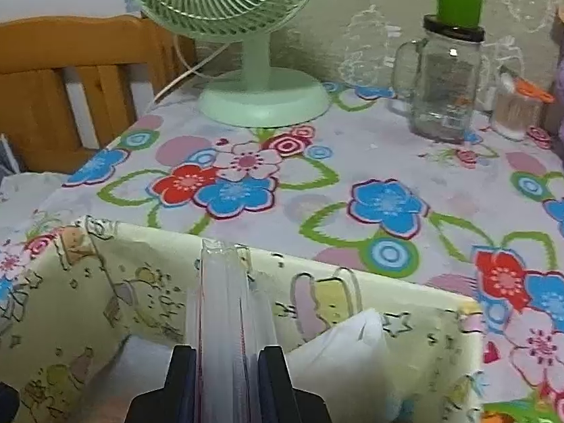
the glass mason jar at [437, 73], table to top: 0.130 metres
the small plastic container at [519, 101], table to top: 0.080 metres
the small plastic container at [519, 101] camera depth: 0.402 metres
